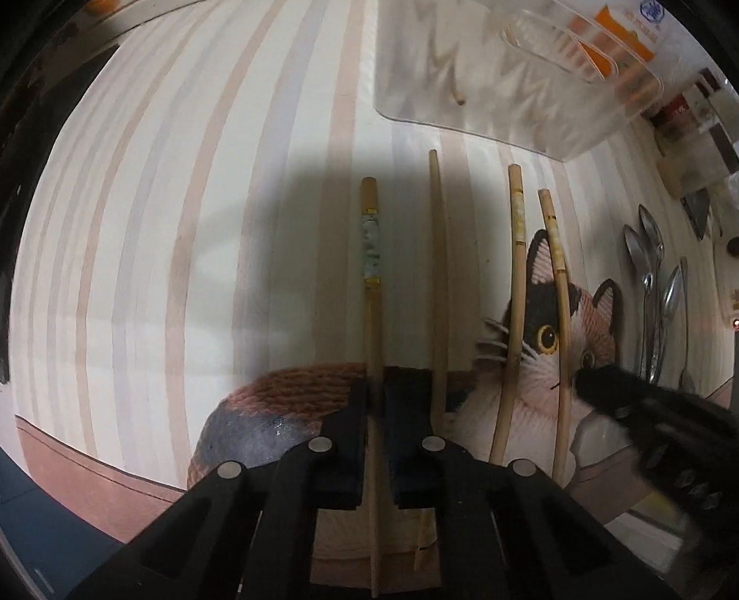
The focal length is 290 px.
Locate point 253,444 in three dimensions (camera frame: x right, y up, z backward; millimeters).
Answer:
(-55, -67, -119)

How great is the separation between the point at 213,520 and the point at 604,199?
280 mm

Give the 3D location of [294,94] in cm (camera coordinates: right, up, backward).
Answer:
(-4.7, 12.8, -14.7)

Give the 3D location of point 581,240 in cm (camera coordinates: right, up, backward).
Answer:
(14.0, 4.1, -15.6)

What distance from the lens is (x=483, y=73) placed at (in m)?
0.102

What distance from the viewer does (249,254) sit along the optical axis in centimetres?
13.2

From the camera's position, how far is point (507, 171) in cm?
15.5

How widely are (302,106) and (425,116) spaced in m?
0.072

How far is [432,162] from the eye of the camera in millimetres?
149

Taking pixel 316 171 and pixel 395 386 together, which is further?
pixel 316 171

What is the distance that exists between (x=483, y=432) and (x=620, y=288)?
0.148 meters

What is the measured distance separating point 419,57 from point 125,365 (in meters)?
0.213

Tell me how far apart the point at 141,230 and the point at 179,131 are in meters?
0.070

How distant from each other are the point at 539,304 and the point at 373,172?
0.116 m

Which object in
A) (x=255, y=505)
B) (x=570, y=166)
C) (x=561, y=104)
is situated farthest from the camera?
(x=570, y=166)

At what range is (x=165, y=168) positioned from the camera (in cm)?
13.3

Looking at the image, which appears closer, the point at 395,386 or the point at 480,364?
the point at 395,386

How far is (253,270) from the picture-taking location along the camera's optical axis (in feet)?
0.432

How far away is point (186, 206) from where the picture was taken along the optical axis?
5.18 inches

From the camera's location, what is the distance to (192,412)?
11.9cm

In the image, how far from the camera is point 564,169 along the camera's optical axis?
6.40 inches

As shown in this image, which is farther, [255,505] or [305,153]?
[305,153]

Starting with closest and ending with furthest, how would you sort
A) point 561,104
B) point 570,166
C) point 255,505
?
1. point 255,505
2. point 561,104
3. point 570,166
